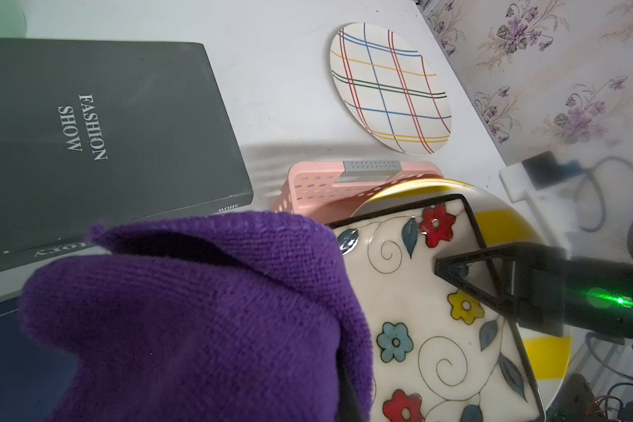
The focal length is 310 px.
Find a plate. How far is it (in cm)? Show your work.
Position in the image: (387, 85)
Edge pixels: (341, 29), (438, 149)
Apparent span = √((438 − 341)² + (149 − 29)²) = 154 px
Physical span ≈ 25.6 cm
Distance from the camera = focal length × physical span / apparent span = 310 × 25.6 / 154 = 51.5 cm
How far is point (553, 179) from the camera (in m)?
0.283
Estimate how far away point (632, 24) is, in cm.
51.6
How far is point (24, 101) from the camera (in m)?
0.249
